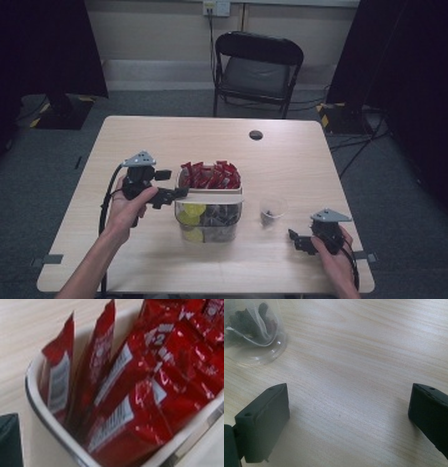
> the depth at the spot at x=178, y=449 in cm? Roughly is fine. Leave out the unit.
13
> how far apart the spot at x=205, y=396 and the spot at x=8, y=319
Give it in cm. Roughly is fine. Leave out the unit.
31
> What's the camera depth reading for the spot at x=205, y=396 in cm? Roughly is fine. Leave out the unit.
13
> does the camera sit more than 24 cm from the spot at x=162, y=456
no
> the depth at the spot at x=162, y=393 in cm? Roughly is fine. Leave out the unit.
13
